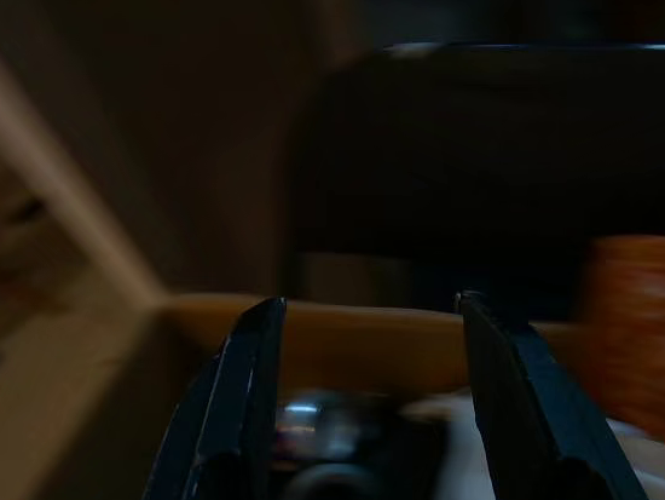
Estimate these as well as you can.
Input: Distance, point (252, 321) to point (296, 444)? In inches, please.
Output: 11.5 inches
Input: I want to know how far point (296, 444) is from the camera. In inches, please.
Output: 13.9 inches
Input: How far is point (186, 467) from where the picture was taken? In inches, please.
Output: 2.5 inches
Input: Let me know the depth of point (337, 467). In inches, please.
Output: 13.3 inches
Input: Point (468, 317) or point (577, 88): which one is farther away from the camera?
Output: Point (577, 88)
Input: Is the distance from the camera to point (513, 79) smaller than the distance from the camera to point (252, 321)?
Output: No
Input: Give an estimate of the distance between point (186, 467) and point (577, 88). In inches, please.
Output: 11.8 inches
